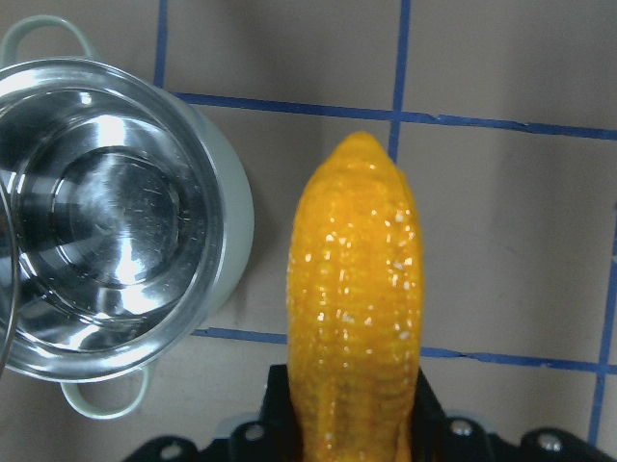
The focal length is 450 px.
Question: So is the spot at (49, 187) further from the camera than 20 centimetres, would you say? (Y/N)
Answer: Y

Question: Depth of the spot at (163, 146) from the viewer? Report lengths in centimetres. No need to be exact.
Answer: Close to 40 centimetres.

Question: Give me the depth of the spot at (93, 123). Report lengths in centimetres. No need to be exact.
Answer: About 39 centimetres from the camera.

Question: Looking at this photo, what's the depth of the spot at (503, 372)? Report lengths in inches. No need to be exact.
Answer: I'd estimate 18 inches.

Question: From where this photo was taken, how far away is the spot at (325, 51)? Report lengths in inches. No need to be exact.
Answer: It's roughly 18 inches from the lens.

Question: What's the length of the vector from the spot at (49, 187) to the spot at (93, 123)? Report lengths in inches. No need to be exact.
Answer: It comes to 3 inches.

